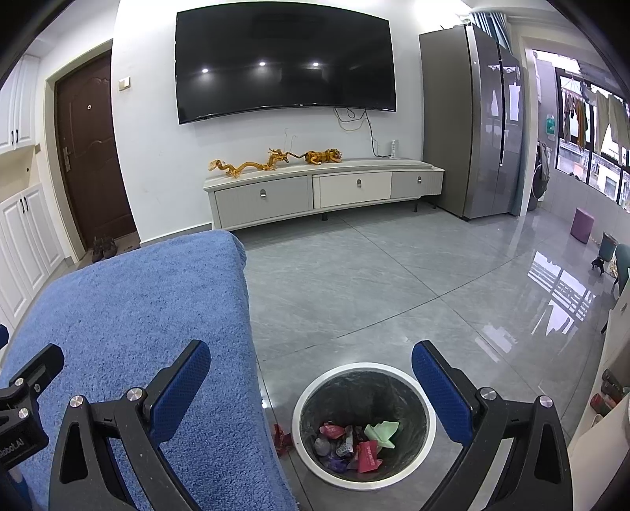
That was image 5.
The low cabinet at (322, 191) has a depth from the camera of 146.9cm.
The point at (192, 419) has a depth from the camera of 16.8cm.
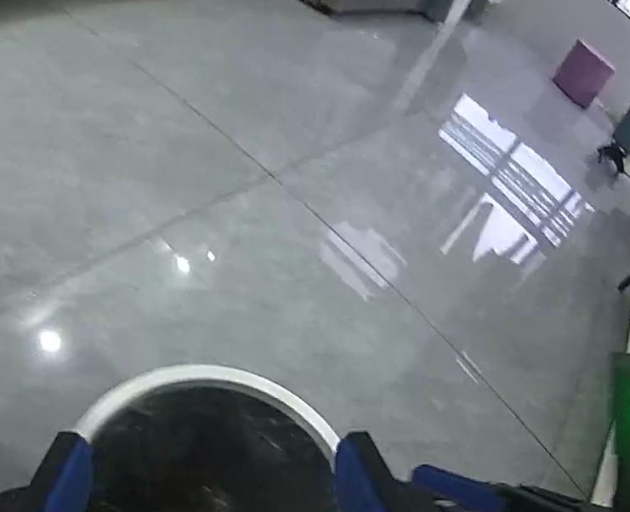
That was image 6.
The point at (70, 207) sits 80.1cm from the camera.
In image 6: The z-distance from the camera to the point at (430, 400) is 86.8cm.
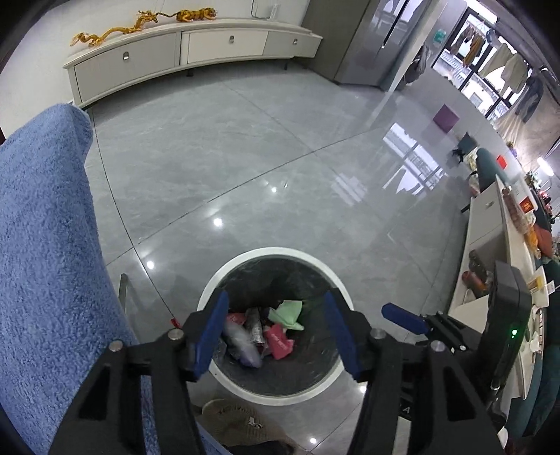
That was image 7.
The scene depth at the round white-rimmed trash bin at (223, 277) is 30.5cm.
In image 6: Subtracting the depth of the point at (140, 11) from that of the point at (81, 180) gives -51.6cm.
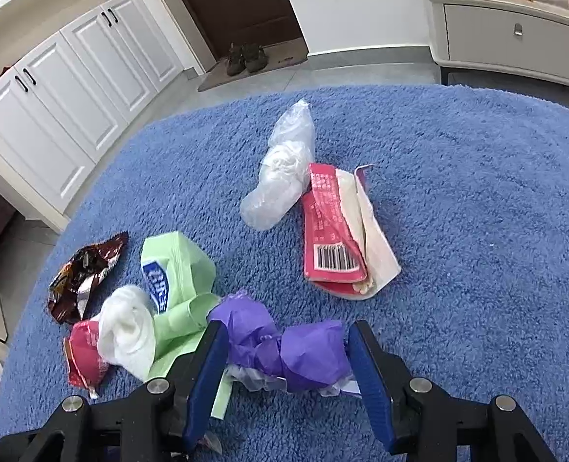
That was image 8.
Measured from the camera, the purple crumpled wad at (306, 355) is 10.7cm away.
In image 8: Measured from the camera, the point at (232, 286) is 17.7cm away.
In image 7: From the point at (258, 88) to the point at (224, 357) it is 135.3cm.
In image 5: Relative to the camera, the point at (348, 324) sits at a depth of 89.4cm.
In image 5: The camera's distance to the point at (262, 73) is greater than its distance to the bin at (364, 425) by 61.8cm.
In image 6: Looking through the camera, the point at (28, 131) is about 87.3cm away.
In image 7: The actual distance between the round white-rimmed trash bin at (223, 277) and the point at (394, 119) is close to 194.7cm.
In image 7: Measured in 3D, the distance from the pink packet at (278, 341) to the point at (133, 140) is 92.8cm.
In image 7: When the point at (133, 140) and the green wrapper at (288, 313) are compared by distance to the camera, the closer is the green wrapper at (288, 313).
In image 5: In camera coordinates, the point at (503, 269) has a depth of 112.7cm.
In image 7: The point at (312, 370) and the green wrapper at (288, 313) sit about 13.9cm from each other.
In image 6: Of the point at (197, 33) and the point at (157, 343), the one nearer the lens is the point at (157, 343).
